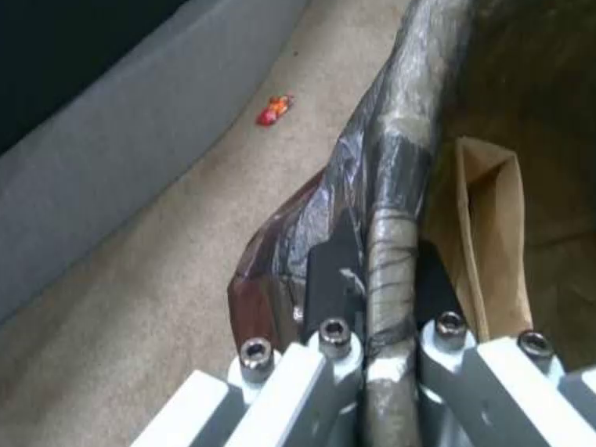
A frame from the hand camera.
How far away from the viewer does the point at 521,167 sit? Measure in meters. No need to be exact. 0.23 m.
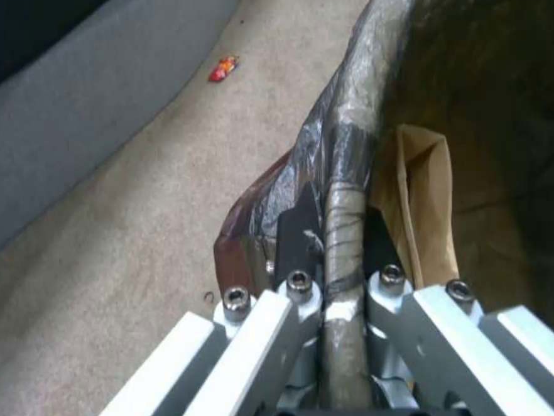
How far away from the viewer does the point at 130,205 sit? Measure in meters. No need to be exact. 0.54 m.
